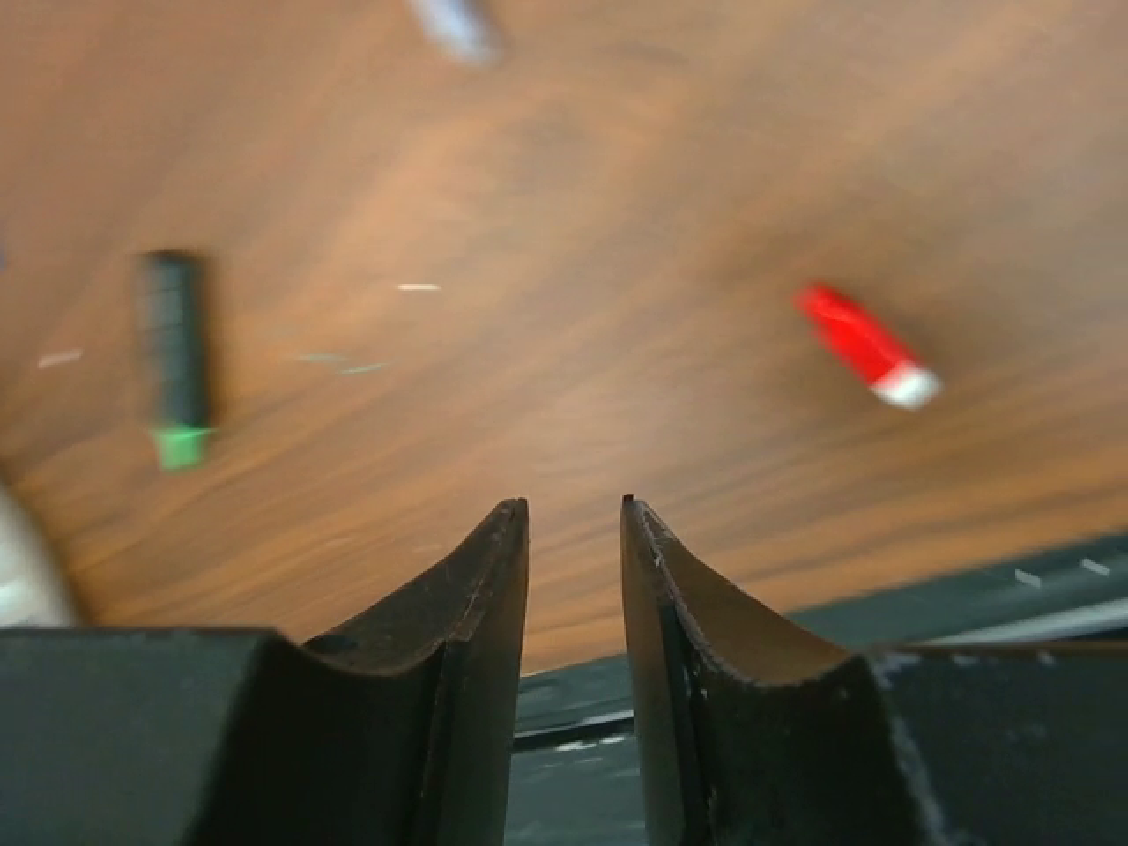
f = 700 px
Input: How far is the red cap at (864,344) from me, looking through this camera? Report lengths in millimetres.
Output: 191 millimetres
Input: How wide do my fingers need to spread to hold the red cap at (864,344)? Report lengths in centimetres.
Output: 1.4 centimetres
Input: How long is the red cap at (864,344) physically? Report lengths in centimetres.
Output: 4.7 centimetres
